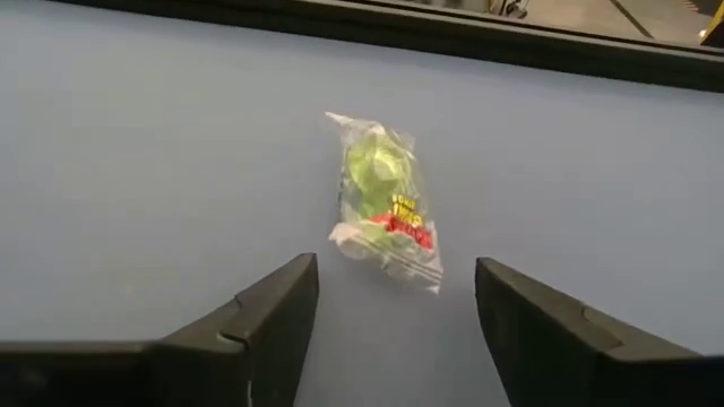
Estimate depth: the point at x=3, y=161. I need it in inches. The depth is 4.8in.
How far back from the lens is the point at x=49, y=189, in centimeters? Around 11.7cm.
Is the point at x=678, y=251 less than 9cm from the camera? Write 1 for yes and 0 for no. 0
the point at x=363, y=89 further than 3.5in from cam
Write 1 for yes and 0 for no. 1
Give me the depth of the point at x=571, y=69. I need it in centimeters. Looks like 22.8cm.
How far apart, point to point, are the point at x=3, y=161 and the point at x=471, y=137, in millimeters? approx 176mm
